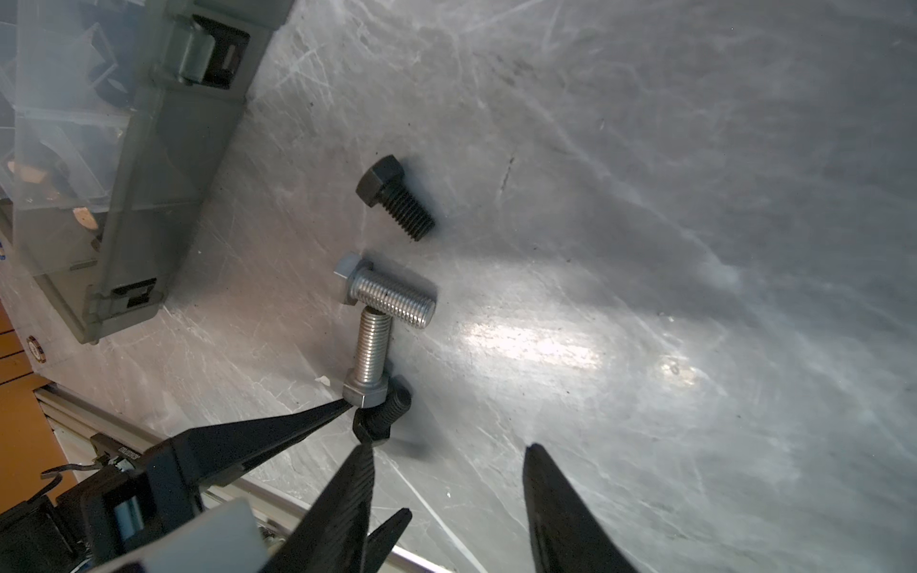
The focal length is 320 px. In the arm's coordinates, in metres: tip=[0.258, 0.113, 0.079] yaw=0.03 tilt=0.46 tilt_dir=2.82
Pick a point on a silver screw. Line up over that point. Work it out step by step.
Silver screw: pixel (370, 287)
Spot straight below the gripper: (505, 349)
Error right in the picture: about -0.062 m
Error up in the picture: about 0.025 m
Picture right, in the arm's axes = (cos(yaw), sin(yaw)) = (cos(0.03), sin(0.03)) = (1.000, 0.030)
Picture up, in the arm's axes = (-sin(yaw), cos(yaw)) = (-0.030, 1.000)
Move = error right * picture right + error up * picture up = -0.062 * (1.000, 0.030) + 0.025 * (-0.030, 1.000) = (-0.063, 0.023) m
Target = tip + move = (0.258, 0.113) + (-0.063, 0.023) = (0.195, 0.136) m
Length of the move = sqrt((-0.063)^2 + 0.023^2) = 0.067 m
Lined up before the move (within 0.02 m)? 0.067 >= 0.02, so no
